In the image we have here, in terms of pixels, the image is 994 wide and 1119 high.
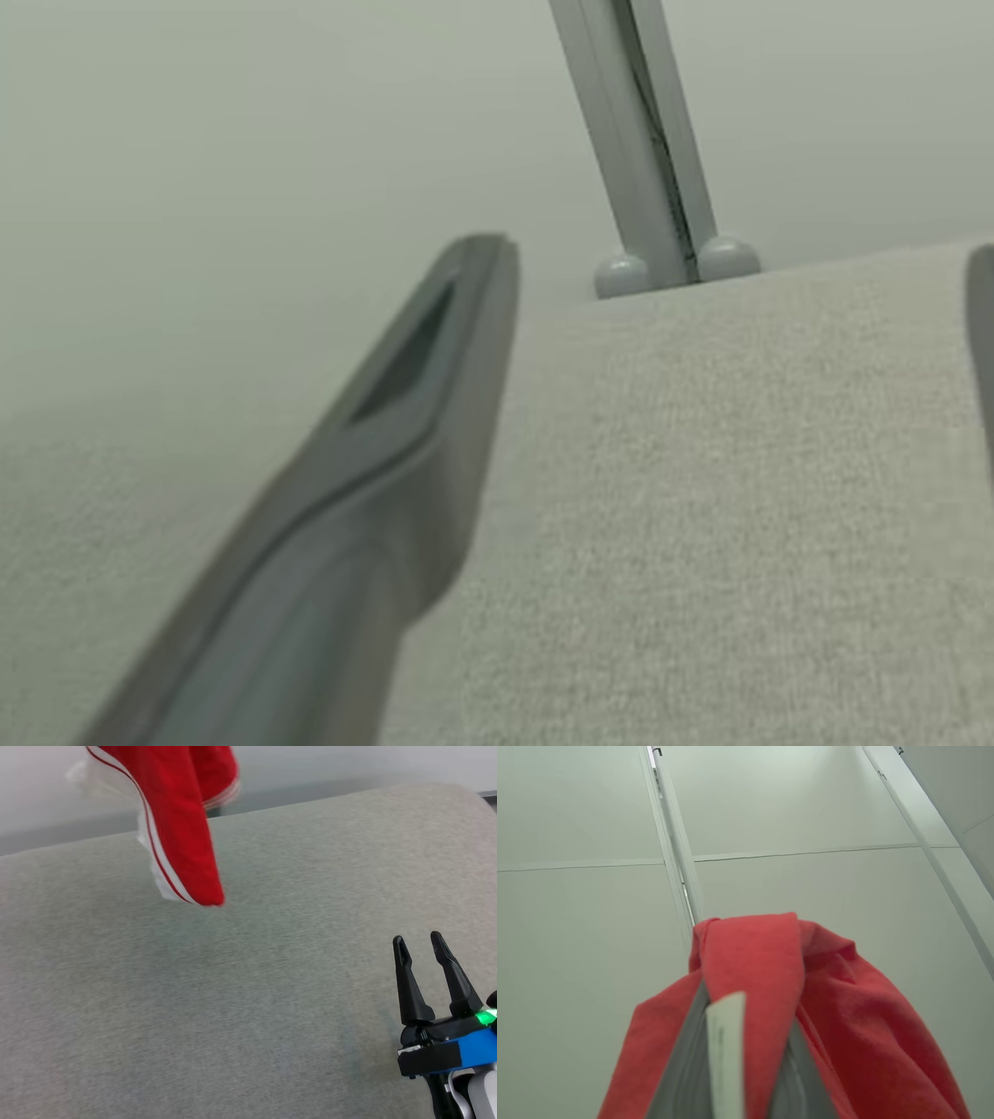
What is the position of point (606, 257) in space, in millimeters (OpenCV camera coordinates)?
(72, -75, 753)

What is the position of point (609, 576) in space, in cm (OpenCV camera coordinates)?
(2.9, 5.1, 30.0)

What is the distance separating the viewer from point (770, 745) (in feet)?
0.790

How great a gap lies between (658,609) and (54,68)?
631 millimetres

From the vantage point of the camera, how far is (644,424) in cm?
35.9

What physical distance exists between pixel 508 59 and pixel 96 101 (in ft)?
0.884

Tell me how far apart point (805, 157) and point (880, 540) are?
0.451 metres

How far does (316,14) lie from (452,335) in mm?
659

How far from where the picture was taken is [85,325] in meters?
0.879

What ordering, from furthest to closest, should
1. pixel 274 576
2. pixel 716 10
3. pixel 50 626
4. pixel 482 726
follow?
pixel 716 10 → pixel 50 626 → pixel 482 726 → pixel 274 576

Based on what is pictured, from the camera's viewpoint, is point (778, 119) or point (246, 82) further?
point (246, 82)

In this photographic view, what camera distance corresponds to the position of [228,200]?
0.795 metres

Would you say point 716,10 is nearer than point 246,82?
Yes

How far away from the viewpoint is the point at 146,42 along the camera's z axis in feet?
2.453

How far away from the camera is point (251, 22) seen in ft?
2.368

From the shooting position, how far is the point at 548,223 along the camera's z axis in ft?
2.458

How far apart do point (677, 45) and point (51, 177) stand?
42.5cm

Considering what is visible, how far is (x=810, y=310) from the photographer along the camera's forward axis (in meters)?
0.394

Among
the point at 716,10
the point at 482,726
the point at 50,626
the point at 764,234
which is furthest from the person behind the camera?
the point at 764,234

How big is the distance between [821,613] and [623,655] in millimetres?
47

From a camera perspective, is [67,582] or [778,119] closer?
[67,582]

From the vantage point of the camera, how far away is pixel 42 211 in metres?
0.835

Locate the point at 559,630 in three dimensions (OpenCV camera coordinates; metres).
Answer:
(0.016, 0.061, 0.291)
